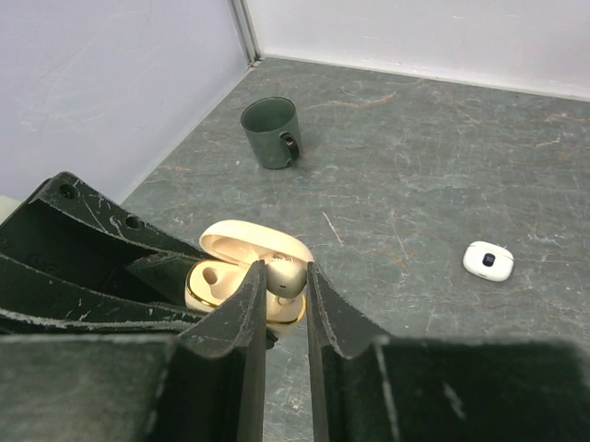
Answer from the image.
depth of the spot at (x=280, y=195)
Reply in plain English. The camera is separated from the spot at (x=280, y=195) by 58.4cm.
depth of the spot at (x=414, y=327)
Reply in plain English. The camera is separated from the spot at (x=414, y=327) by 42.1cm.
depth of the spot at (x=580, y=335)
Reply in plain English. The camera is separated from the spot at (x=580, y=335) by 38.3cm.
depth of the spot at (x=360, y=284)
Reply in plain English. The camera is separated from the spot at (x=360, y=284) by 46.5cm.
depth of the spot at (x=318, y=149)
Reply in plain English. The camera is separated from the spot at (x=318, y=149) by 63.2cm.
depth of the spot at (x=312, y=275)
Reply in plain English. The camera is separated from the spot at (x=312, y=275) by 12.7cm.
